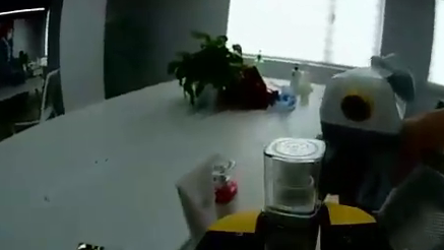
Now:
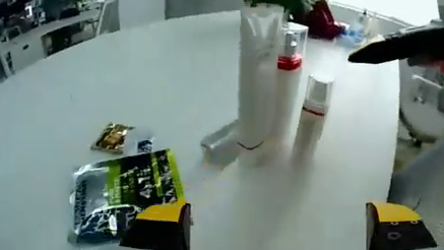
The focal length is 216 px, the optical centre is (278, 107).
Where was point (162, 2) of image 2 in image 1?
[101, 66]
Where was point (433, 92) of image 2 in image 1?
hidden
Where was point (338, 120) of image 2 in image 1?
hidden
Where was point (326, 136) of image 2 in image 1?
hidden
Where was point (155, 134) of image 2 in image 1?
out of view
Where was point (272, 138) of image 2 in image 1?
hidden
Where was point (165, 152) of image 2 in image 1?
out of view
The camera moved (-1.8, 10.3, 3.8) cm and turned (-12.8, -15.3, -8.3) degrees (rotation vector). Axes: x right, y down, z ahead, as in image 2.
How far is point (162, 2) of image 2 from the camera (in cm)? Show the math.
In image 1: (101, 66)
Lens distortion: too large to triangulate
Estimated depth ≈ 242.1 cm
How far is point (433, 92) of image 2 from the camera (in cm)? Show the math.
In image 1: hidden, so can't triangulate
Estimated depth ≈ 143.3 cm
